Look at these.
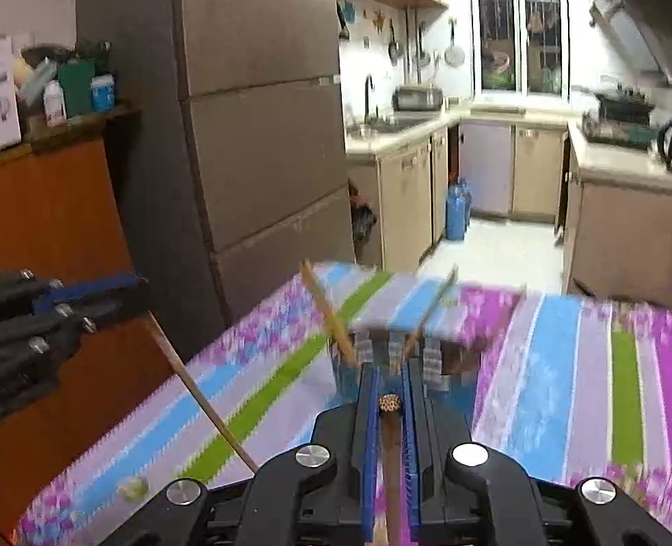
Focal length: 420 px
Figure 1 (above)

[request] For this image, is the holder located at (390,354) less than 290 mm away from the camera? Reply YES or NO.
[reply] NO
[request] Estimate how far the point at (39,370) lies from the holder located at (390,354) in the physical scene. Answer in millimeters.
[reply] 370 mm
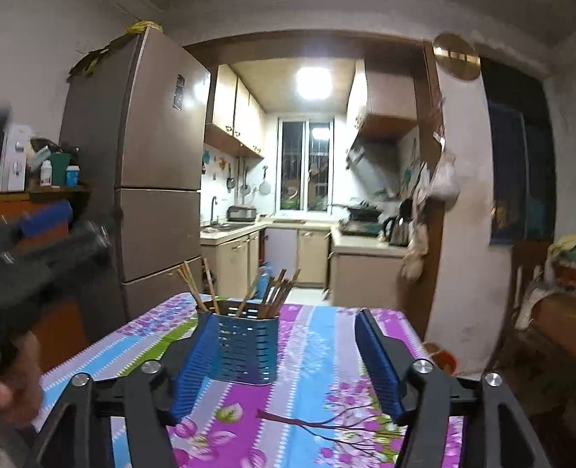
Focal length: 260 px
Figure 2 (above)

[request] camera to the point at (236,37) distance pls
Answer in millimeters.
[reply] 1316 mm
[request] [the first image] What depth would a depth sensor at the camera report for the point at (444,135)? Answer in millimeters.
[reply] 2458 mm
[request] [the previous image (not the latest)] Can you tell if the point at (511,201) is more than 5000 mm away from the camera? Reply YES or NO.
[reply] NO
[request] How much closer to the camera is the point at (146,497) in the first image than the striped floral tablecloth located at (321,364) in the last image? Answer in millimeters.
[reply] 86 mm
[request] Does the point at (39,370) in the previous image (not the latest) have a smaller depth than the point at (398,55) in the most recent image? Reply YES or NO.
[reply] YES
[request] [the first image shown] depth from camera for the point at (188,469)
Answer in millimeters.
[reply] 453 mm
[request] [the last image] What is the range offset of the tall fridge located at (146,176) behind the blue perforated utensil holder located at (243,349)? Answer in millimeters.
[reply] 492 mm
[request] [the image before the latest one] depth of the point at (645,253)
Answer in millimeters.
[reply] 1268 mm
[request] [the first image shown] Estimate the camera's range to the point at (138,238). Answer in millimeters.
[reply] 1100 mm
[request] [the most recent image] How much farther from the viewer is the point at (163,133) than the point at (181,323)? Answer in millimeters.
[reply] 320 mm
